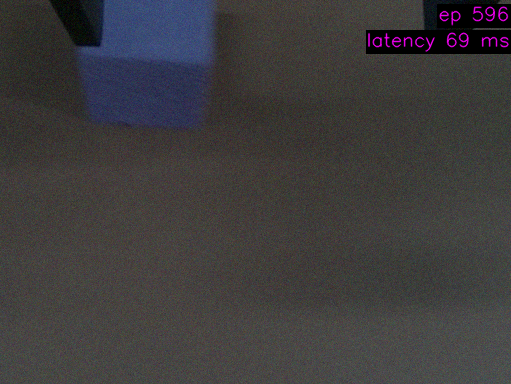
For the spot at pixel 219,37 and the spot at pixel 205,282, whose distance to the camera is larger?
the spot at pixel 219,37
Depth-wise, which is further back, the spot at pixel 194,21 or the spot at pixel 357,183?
the spot at pixel 357,183
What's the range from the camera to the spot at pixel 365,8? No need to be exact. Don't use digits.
fourteen inches
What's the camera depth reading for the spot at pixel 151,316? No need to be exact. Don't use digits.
ten inches
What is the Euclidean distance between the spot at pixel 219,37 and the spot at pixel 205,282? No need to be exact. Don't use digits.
six inches
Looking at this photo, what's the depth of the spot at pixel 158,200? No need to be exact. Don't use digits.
eleven inches
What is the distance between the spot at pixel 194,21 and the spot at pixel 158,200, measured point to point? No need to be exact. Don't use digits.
three inches
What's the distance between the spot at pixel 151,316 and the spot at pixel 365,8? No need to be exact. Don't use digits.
nine inches
